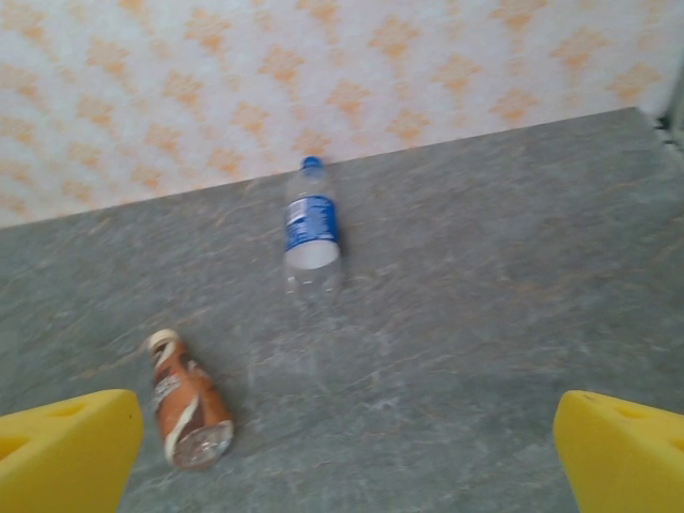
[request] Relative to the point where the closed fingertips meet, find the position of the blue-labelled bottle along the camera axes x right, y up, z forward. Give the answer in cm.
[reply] [-3.8, 2.2, 37.8]
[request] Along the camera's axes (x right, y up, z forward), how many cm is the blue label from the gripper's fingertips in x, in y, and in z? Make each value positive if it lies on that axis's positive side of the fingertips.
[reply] [-4.3, 7.6, 40.2]
